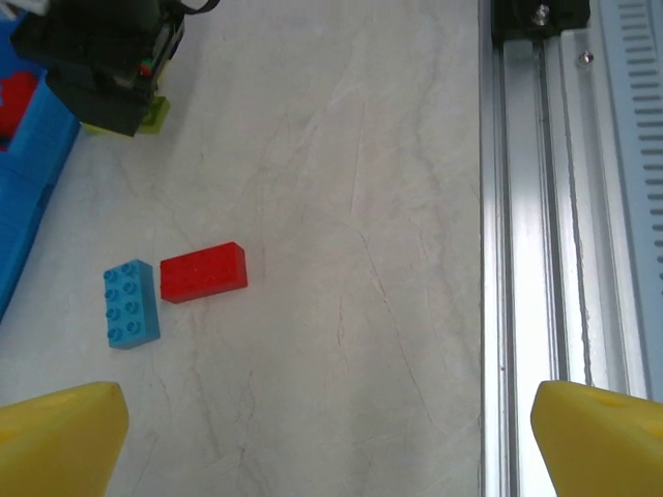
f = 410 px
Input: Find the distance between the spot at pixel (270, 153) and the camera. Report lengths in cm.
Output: 34.9 centimeters
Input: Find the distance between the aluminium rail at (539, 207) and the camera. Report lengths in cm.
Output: 28.1 centimeters
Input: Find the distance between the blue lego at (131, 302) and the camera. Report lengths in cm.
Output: 30.5 centimeters
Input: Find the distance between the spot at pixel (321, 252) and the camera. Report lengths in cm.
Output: 30.7 centimeters
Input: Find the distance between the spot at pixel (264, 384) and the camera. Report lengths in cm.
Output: 28.3 centimeters
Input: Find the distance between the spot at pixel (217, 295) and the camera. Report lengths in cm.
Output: 31.5 centimeters
